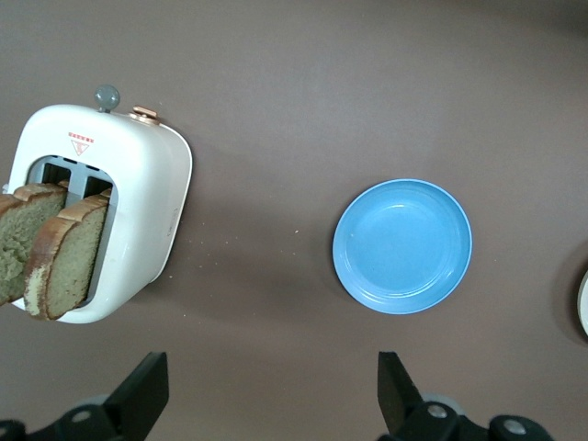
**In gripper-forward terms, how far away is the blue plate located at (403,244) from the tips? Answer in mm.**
The axial distance from the jaws to the blue plate located at (403,244) is 363 millimetres.

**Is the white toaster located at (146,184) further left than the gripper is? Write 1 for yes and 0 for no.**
1

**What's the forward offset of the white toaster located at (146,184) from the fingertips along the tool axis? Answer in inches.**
The approach depth from the fingertips to the white toaster located at (146,184) is about 7.9 inches.

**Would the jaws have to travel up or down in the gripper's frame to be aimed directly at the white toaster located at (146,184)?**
In the gripper's frame, the vertical direction toward the white toaster located at (146,184) is up.

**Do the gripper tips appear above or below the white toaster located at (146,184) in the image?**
The gripper tips appear below the white toaster located at (146,184) in the image.

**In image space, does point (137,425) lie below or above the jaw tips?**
Point (137,425) appears below the jaw tips in the picture.

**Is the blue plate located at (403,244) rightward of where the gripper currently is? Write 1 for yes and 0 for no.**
1

